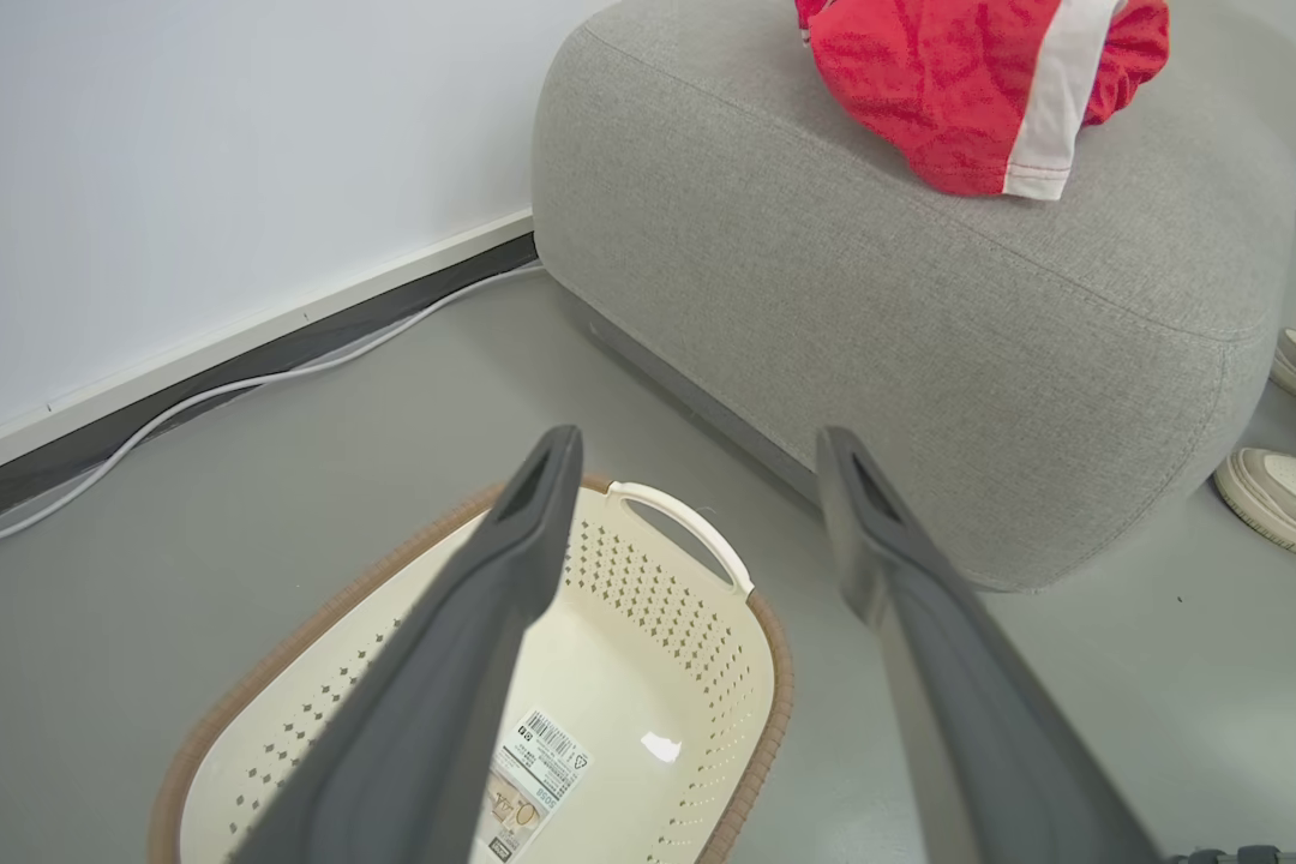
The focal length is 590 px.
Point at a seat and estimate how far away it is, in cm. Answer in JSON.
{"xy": [931, 313], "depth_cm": 31.9}
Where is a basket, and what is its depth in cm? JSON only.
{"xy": [655, 600], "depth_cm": 39.6}
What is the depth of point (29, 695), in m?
0.342
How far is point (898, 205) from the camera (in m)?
0.318
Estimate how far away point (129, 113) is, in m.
0.348
